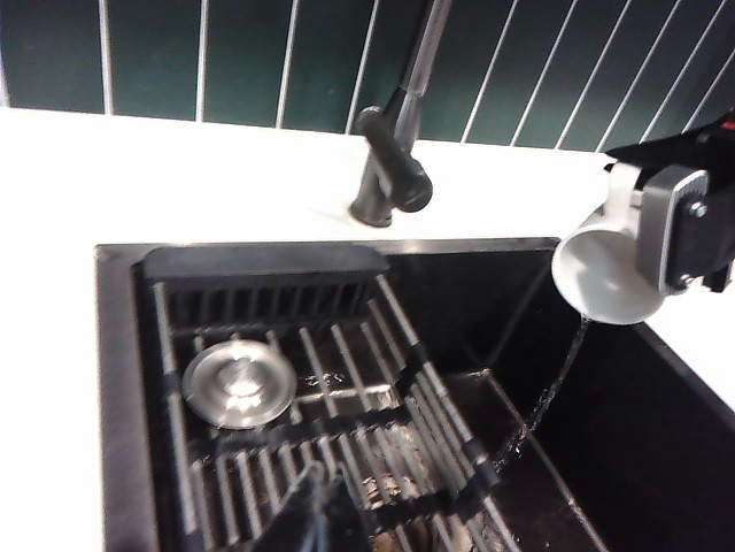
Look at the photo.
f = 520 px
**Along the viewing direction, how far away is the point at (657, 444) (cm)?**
50.5 centimeters.

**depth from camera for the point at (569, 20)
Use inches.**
22.9 inches.

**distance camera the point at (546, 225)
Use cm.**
66.2 centimeters.

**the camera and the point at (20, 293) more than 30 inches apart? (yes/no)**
No.

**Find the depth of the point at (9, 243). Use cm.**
39.3 centimeters.

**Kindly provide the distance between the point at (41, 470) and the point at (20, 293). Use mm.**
142 millimeters.

